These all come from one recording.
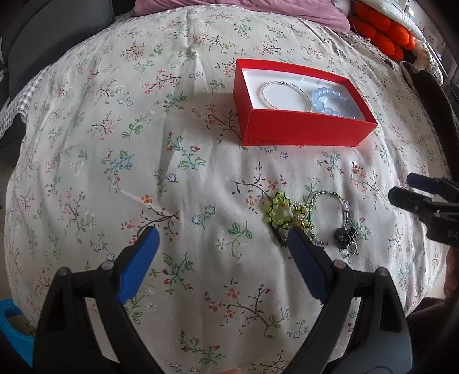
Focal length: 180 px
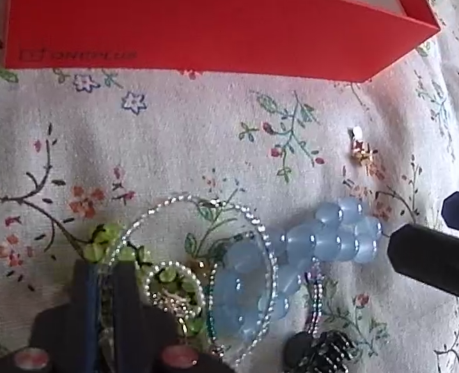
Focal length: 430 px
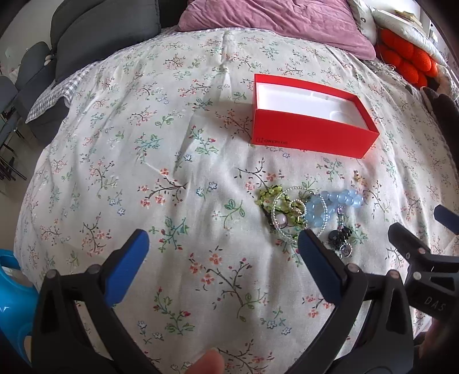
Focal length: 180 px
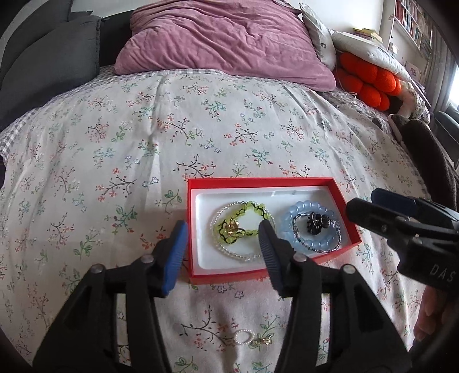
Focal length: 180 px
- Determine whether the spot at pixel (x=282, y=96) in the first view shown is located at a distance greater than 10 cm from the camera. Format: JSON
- {"answer": true}
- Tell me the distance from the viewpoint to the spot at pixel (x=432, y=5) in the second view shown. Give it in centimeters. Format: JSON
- {"answer_cm": 29.4}
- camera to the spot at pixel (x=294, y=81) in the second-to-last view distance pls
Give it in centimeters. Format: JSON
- {"answer_cm": 21.7}
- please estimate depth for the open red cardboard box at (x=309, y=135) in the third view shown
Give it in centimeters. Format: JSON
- {"answer_cm": 19.3}
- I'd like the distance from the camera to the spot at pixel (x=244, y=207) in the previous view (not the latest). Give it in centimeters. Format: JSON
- {"answer_cm": 18.0}
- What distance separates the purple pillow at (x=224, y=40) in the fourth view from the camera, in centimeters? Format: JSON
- {"answer_cm": 42.9}
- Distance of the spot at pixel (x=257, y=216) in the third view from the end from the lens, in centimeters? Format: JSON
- {"answer_cm": 16.2}
